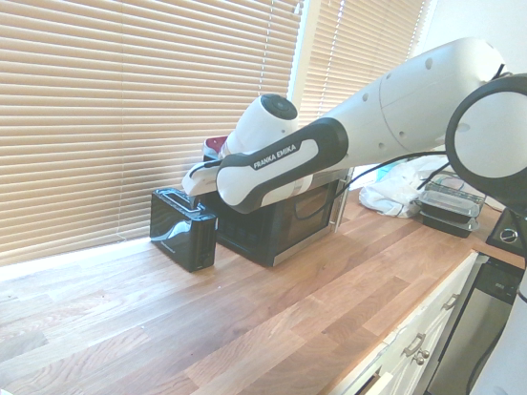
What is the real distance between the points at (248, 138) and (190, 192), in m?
0.174
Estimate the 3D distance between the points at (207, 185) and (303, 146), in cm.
31.7
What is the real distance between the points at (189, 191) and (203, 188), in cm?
3.1
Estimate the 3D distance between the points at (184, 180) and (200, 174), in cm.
4.9
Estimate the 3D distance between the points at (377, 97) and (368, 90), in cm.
2.3
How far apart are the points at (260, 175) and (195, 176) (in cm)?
21.6
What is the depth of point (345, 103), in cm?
48.7
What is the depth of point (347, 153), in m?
0.485
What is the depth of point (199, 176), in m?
0.735
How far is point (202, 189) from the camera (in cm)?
78.1
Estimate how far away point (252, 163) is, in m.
0.567
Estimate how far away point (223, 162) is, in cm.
61.1
